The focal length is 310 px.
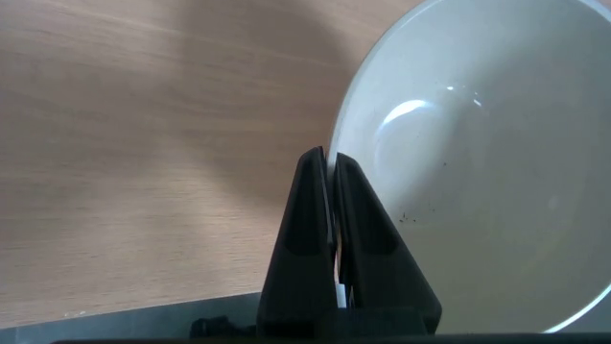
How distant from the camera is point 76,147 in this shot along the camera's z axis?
0.519ft

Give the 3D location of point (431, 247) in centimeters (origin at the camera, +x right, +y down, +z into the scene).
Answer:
(6.5, 3.9, 16.1)

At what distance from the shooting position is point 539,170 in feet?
0.511

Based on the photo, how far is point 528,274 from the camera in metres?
0.146

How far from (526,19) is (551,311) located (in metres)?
0.126

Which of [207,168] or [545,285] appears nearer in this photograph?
[545,285]

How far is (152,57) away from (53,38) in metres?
0.047

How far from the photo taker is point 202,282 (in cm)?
17.3

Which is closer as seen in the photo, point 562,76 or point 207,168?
point 562,76

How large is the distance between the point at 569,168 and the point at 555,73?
1.82 inches

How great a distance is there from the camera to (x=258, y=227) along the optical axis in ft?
0.634

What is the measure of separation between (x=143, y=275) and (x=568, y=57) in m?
0.224

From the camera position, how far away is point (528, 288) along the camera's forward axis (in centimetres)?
14.3

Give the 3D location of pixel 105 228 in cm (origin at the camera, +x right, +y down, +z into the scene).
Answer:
(-10.2, 2.9, 15.7)

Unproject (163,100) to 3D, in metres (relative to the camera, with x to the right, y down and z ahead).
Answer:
(-0.084, -0.042, 0.183)

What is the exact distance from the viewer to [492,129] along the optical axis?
16.3 centimetres

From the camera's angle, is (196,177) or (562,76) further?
(196,177)

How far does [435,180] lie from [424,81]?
0.175ft

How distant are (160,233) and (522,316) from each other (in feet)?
0.593

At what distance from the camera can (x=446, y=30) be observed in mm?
133

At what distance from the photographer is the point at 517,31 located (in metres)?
0.133
